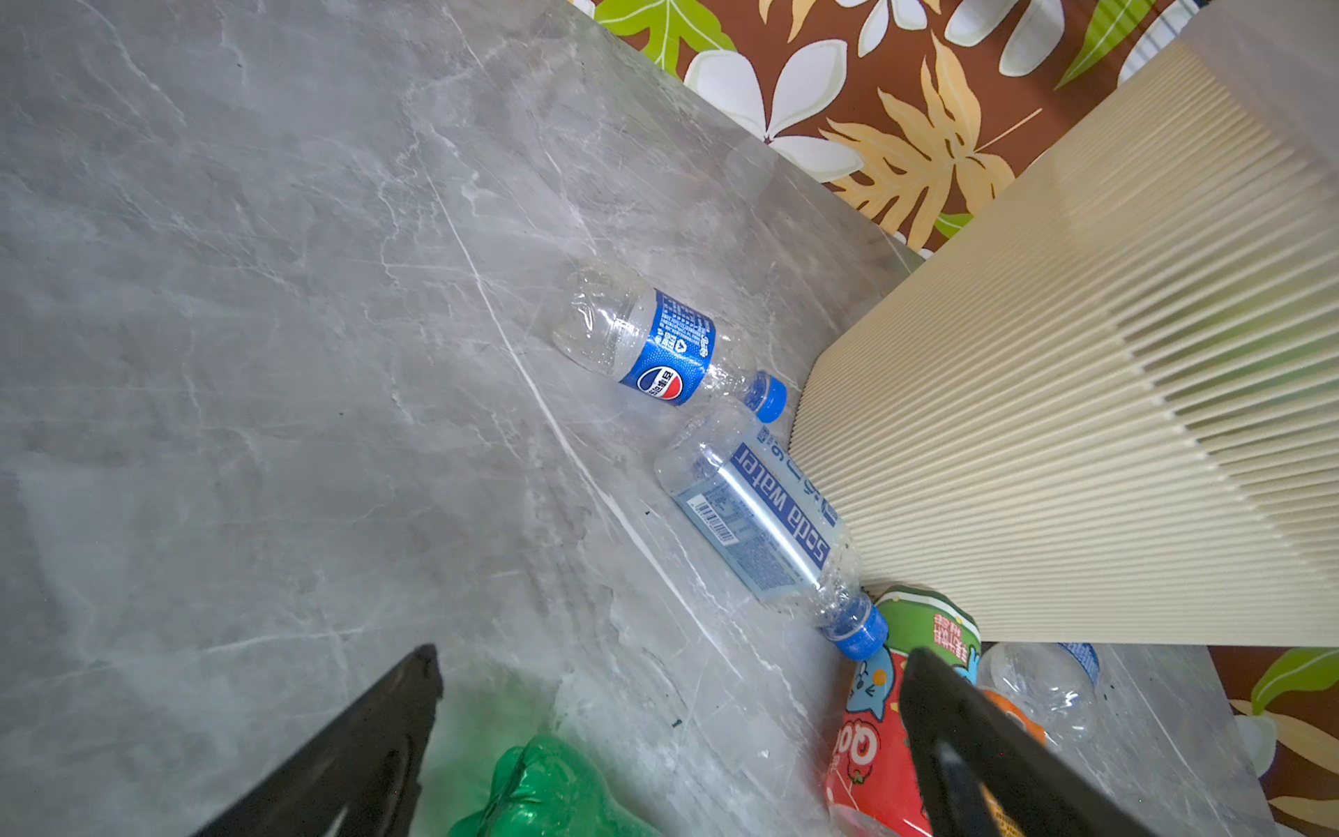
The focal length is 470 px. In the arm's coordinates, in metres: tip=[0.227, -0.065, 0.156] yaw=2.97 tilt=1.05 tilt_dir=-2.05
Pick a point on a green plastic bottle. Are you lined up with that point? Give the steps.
Green plastic bottle: pixel (551, 790)
Where the gripper would land if lowered straight down: (504, 691)
Error right in the image ≈ 0.010 m
Error up in the image ≈ -0.029 m
Image right, in the arm's axes = (cos(yaw), sin(yaw)) = (cos(2.97), sin(2.97)) = (-0.985, 0.171)
Image up, in the arm's axes = (-sin(yaw), cos(yaw)) = (-0.171, -0.985)
Move = error right × image right + error up × image up = 0.010 × (-0.985, 0.171) + (-0.029) × (-0.171, -0.985) = (-0.005, 0.030) m
New position = tip + move = (0.227, -0.065) + (-0.005, 0.030) = (0.222, -0.035) m
Length of the move = √((-0.005)² + 0.030²) = 0.030 m
Lined up (within 0.02 m)? 0.030 ≥ 0.02, so no
